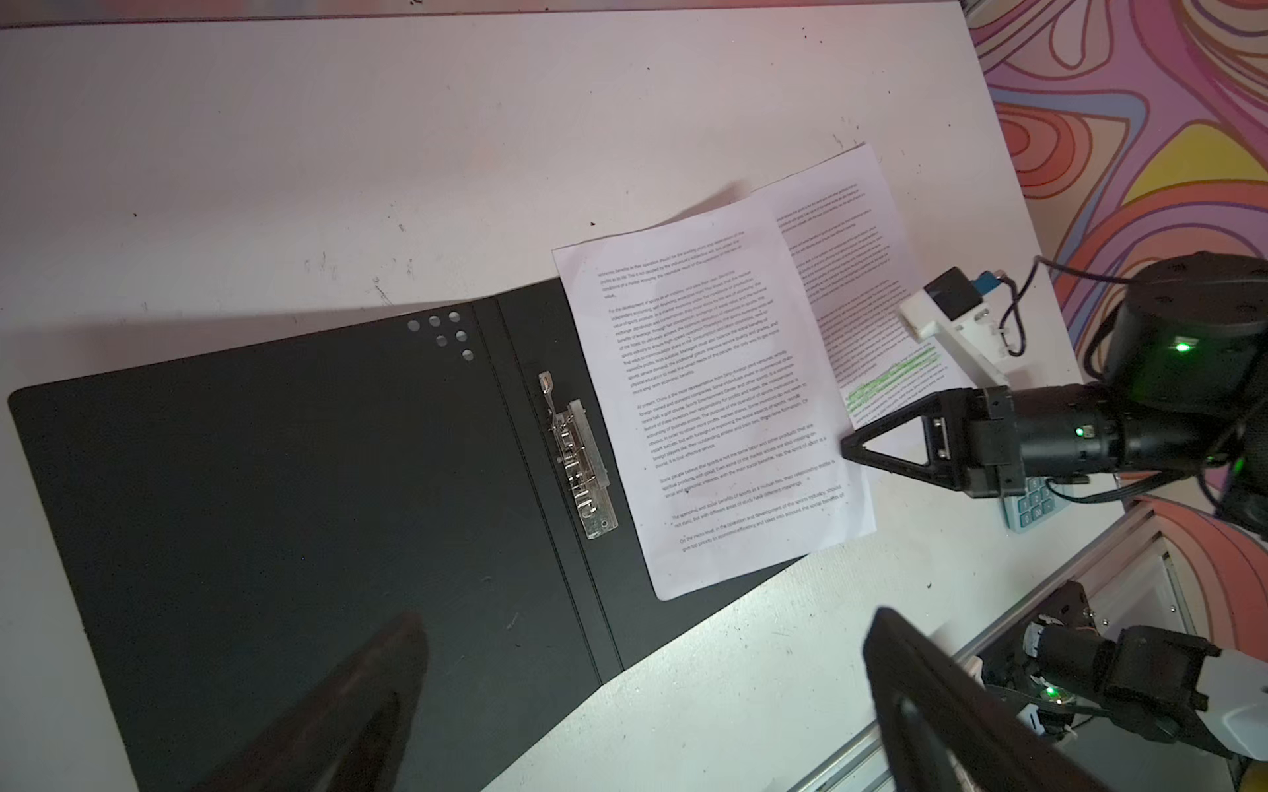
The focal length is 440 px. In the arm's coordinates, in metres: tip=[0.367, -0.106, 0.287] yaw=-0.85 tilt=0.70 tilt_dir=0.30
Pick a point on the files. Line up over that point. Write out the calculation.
Files: pixel (720, 404)
Going straight down, the gripper lands at: (520, 516)
Error right in the image ≈ 0.180 m
Error up in the image ≈ 0.088 m
Image right, in the arm's axes = (cos(yaw), sin(yaw)) = (cos(-0.85), sin(-0.85)) = (0.660, -0.751)
Image up, in the arm's axes = (-sin(yaw), cos(yaw)) = (0.751, 0.660)
Move = error right * image right + error up * image up = 0.180 * (0.660, -0.751) + 0.088 * (0.751, 0.660) = (0.185, -0.077) m
Goal = tip + move = (0.367, -0.106) + (0.185, -0.077) = (0.552, -0.183) m
Length of the move = sqrt(0.185^2 + (-0.077)^2) = 0.200 m
Lined up before the move (within 0.02 m)? 0.200 >= 0.02, so no
